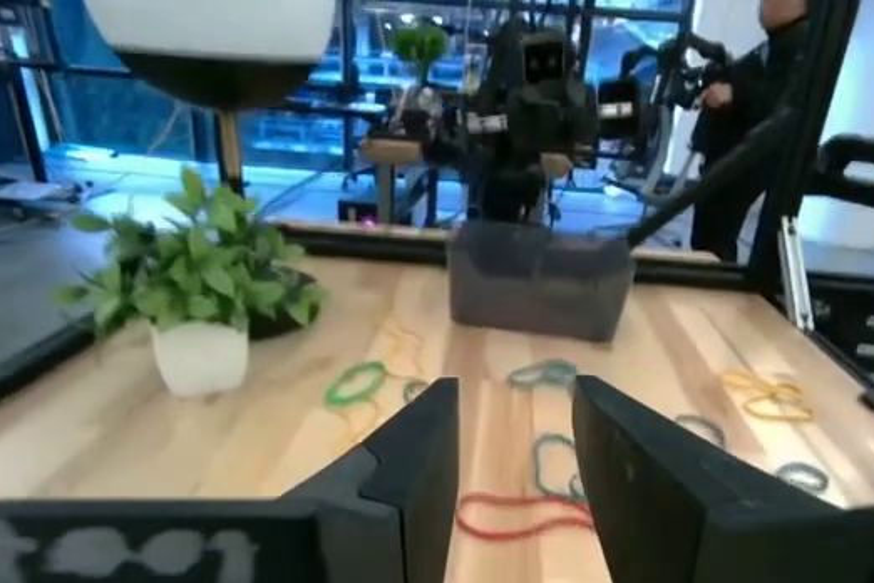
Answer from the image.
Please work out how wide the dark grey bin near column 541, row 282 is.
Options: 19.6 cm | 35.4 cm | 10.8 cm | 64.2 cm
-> 10.8 cm
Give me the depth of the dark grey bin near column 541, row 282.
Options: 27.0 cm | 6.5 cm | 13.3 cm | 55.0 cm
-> 55.0 cm
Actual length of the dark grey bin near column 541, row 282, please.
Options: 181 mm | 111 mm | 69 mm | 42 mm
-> 181 mm
